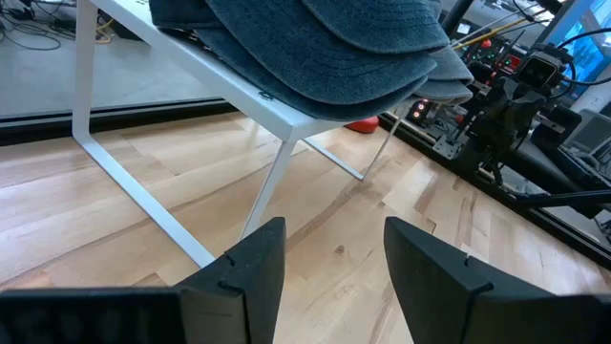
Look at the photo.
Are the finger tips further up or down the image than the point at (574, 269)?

up

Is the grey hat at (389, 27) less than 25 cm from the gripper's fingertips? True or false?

true

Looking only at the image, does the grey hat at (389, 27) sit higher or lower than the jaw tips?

higher

